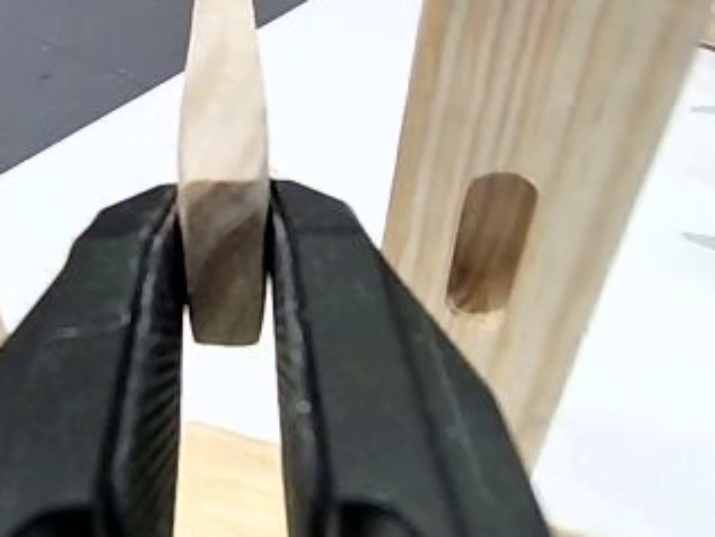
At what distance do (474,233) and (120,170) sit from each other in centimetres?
32.8

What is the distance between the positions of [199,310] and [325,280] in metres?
0.027

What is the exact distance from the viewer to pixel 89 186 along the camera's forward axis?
386 mm

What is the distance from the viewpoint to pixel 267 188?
85mm

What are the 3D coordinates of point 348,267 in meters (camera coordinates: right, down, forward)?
(-0.001, 0.000, 0.074)

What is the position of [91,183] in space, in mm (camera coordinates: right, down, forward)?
(-158, -50, 388)

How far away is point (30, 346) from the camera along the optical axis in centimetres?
6.3

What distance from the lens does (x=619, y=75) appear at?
9.1cm

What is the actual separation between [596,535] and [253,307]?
165 mm

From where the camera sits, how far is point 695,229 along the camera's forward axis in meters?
0.308

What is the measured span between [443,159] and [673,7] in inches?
1.43

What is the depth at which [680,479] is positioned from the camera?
229 millimetres

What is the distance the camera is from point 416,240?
0.389ft

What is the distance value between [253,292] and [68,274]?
27 millimetres

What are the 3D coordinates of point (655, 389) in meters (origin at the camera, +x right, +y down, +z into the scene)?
(0.099, 0.039, 0.253)

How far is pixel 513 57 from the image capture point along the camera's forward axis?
94 mm

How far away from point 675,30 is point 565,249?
0.036 m

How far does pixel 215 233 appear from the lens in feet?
0.279

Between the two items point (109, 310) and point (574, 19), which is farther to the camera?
point (574, 19)

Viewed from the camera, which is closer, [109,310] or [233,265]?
[109,310]
